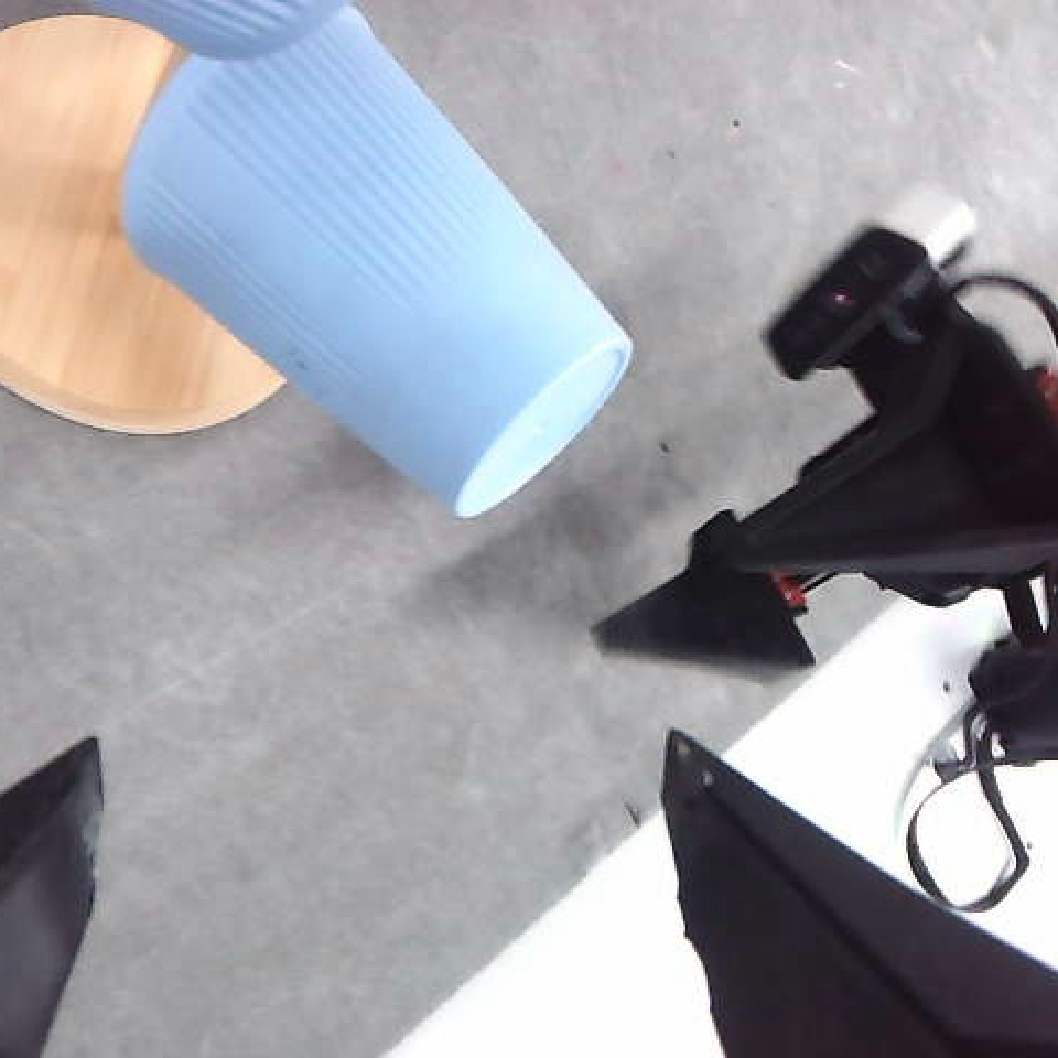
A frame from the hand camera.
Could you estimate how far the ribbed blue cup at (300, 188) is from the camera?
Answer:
Roughly 21.7 centimetres from the viewpoint.
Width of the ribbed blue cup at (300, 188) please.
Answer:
Close to 6.9 centimetres.
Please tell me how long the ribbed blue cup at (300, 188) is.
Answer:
It measures roughly 12.9 centimetres.
